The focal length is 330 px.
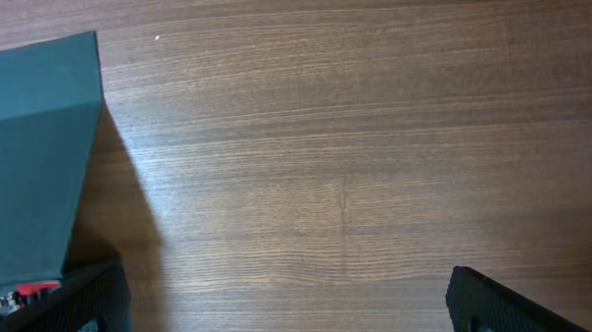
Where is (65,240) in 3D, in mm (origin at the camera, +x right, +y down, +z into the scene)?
(-195, 63, 275)

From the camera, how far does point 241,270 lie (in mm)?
332

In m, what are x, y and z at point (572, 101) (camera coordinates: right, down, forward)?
(0.257, -0.060, 0.310)

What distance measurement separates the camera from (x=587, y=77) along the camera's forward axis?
30.9cm

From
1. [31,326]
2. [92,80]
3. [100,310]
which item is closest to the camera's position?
[31,326]

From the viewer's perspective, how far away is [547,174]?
1.018ft

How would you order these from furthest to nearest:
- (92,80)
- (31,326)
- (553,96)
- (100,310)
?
(92,80), (553,96), (100,310), (31,326)

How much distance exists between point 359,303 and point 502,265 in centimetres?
13.8

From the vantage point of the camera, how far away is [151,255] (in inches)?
13.39

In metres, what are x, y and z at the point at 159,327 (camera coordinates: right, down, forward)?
(-0.140, 0.166, 0.338)

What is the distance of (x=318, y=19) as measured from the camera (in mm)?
331

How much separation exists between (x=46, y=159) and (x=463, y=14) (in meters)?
0.433

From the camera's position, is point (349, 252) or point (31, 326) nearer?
point (31, 326)

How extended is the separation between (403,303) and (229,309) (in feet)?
0.559

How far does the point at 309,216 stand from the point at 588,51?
303 millimetres

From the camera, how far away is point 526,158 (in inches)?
12.28

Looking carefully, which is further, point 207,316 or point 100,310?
point 207,316

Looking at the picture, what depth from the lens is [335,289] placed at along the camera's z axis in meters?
0.324

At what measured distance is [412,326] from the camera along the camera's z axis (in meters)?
0.317

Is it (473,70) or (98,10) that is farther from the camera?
(98,10)

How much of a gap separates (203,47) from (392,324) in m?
0.334

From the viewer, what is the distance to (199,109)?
33.9 cm
